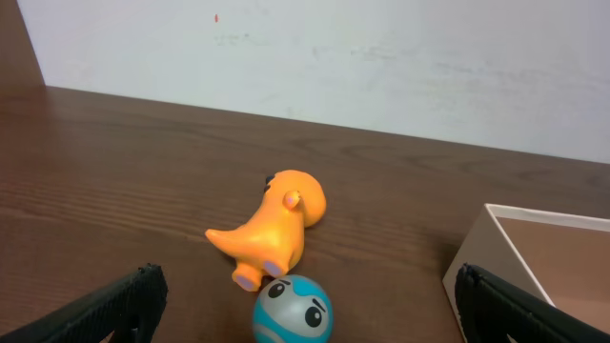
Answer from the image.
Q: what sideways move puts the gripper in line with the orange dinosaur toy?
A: left 3.4 cm
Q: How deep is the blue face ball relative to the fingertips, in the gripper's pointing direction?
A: 7.4 cm
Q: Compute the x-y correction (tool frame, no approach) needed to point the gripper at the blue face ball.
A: left 0.9 cm, down 10.1 cm
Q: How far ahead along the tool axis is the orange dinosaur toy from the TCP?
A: 13.4 cm
